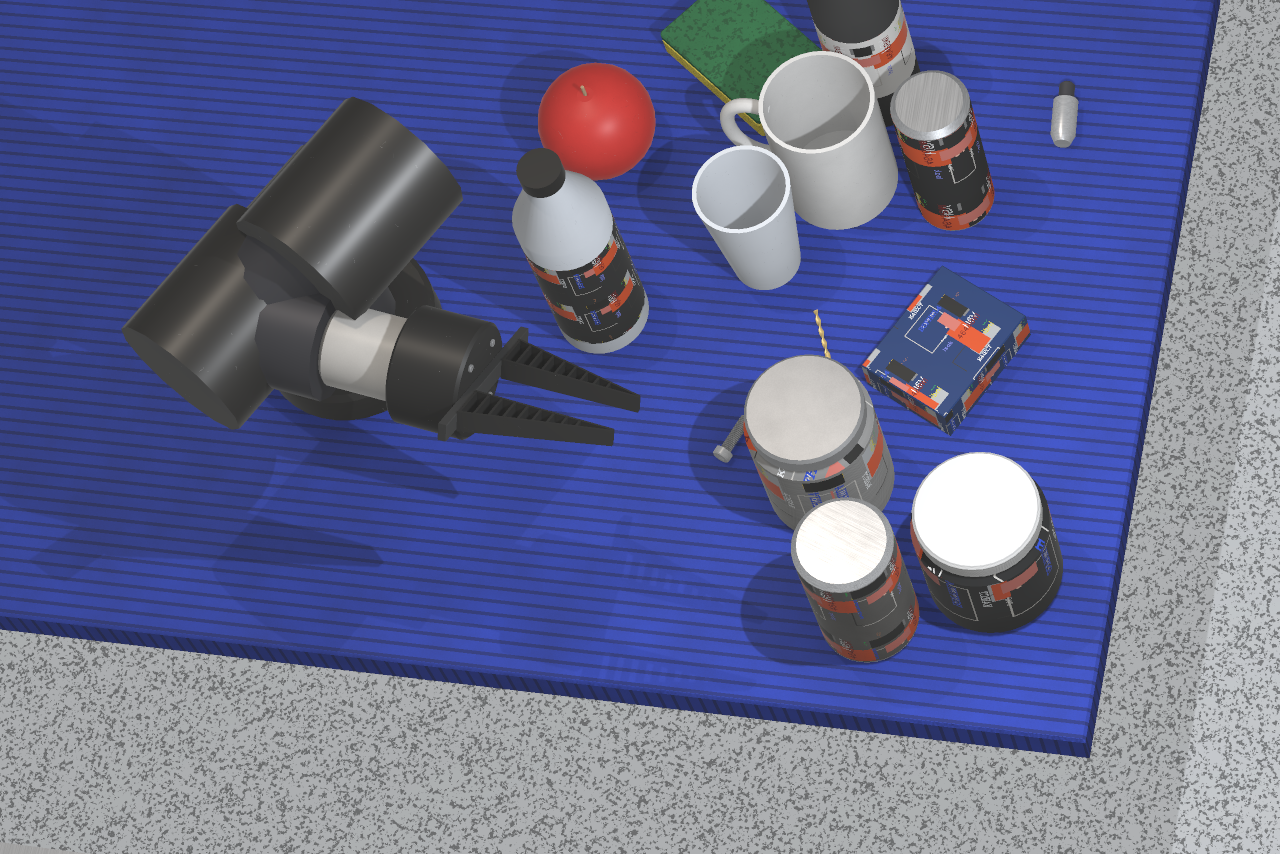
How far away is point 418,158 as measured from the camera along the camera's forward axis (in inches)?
110.24

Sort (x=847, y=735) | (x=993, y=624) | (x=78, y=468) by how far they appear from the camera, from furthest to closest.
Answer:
1. (x=847, y=735)
2. (x=78, y=468)
3. (x=993, y=624)

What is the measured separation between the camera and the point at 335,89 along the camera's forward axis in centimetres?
321.8

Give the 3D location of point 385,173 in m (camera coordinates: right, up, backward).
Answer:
(-0.158, 0.157, -2.794)

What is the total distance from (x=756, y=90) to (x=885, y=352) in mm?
232

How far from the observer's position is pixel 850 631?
2892 mm

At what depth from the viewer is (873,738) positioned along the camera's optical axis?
3.719 m

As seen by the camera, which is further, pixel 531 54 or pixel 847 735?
pixel 847 735

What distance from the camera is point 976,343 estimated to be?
9.822ft

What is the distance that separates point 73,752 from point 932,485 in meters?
1.217

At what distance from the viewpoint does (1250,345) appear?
3.807 metres

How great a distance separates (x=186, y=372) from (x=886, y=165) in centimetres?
53.0

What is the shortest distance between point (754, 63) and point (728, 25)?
0.038 m

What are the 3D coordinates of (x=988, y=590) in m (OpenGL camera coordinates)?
(0.222, -0.104, -2.865)

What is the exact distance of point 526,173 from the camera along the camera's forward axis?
9.564 feet

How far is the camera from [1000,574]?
2857mm

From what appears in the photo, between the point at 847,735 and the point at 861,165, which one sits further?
the point at 847,735
